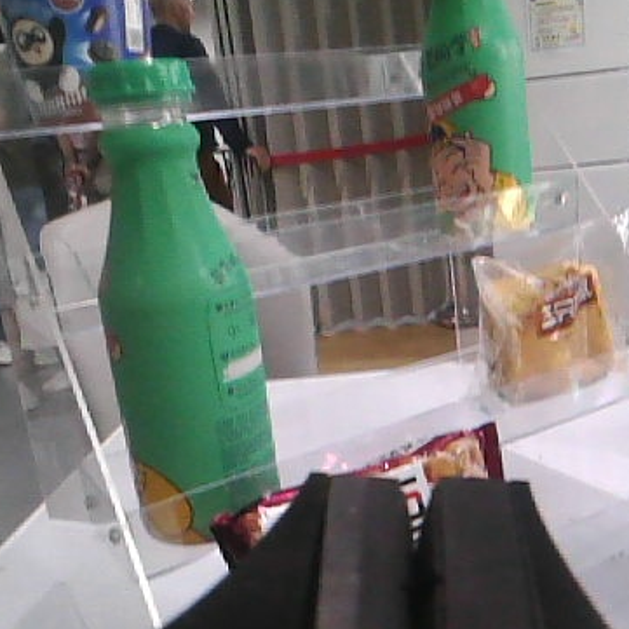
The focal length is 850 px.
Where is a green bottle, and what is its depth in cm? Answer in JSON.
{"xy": [176, 290], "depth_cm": 35.8}
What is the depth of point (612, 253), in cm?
52.2
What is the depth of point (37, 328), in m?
0.407
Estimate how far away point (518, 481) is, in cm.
11.4
